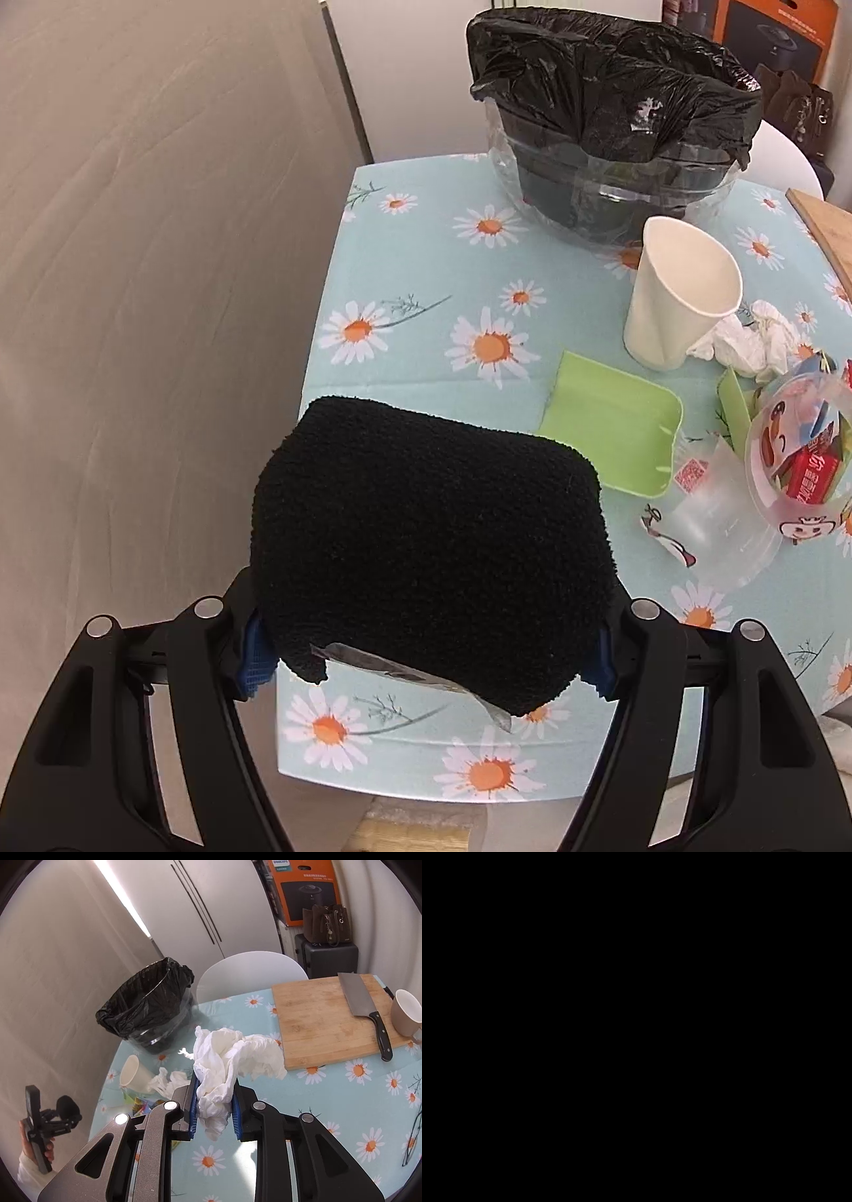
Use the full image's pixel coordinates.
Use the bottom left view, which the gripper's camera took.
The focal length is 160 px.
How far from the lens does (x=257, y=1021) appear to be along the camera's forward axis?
38.8 cm

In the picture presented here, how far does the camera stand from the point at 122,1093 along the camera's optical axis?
0.424 m

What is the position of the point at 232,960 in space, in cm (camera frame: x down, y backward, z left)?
(-25.6, -51.3, -7.4)

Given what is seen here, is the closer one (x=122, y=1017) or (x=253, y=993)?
(x=122, y=1017)

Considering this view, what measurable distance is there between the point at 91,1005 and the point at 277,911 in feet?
4.377

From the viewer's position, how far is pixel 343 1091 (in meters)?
0.206

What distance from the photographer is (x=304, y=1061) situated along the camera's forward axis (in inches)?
10.37

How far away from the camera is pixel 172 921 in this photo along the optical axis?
3.403ft

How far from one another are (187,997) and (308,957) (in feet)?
2.575

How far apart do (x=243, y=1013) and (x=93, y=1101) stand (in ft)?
2.539

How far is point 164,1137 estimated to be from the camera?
0.177ft

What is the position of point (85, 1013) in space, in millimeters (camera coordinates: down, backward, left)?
(-107, -628, 621)

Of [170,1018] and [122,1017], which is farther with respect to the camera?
[170,1018]

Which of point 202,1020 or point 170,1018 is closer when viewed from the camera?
point 170,1018

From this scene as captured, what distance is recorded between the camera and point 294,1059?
27.5cm

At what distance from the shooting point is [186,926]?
3.534 feet

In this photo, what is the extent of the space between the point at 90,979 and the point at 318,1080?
100.7 centimetres
